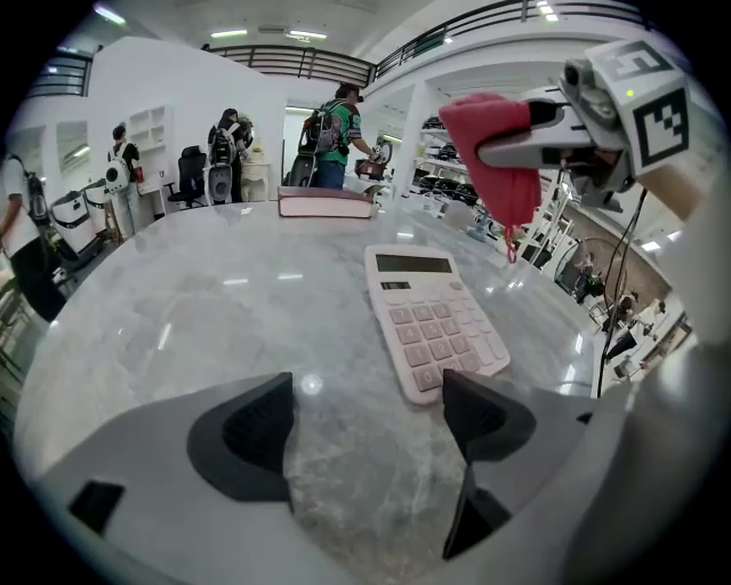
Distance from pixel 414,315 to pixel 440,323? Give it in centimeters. 2.5 cm
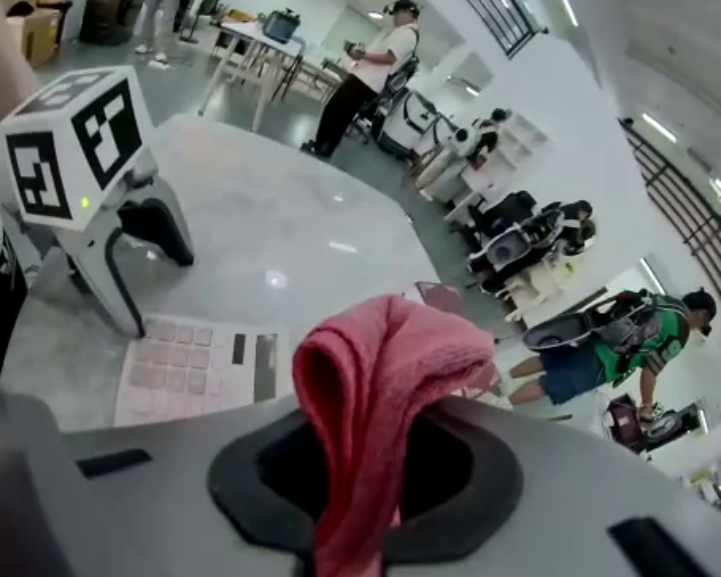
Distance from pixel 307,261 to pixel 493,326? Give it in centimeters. 258.6 cm
